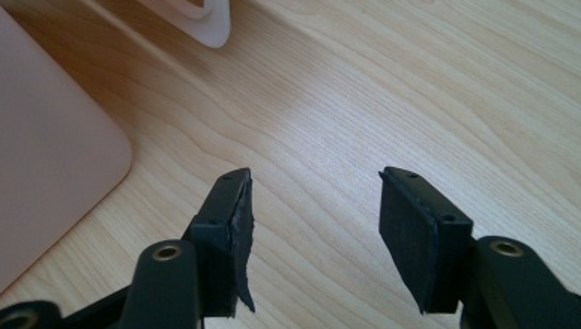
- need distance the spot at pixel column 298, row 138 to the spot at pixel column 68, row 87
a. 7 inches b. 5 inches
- b
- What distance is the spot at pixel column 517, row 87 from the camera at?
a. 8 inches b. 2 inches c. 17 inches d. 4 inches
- a
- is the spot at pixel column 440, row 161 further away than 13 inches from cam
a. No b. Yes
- a
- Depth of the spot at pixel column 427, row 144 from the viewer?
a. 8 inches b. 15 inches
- a
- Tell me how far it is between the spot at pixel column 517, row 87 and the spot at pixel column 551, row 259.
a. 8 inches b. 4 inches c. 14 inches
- b
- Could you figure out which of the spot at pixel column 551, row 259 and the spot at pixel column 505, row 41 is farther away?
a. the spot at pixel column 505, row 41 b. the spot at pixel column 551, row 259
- a
